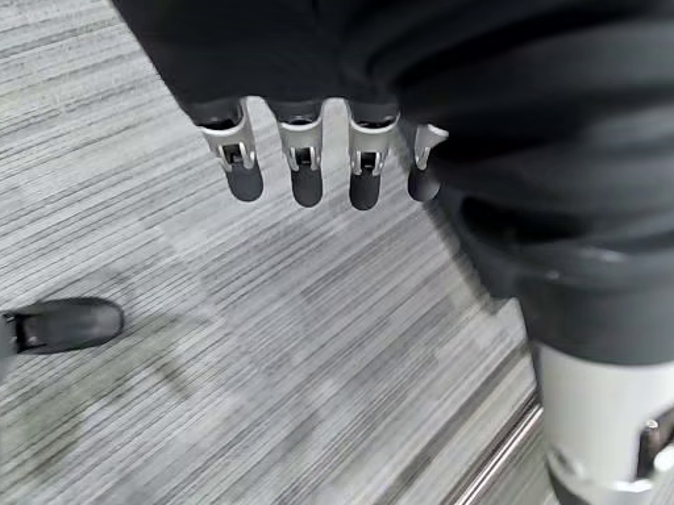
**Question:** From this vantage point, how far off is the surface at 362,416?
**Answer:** About 68.5 cm.

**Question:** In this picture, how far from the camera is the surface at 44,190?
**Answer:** Approximately 55.4 cm.

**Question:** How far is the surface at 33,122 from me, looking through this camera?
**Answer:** 55.7 cm.

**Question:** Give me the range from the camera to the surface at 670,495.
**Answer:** It's 96.2 cm away.

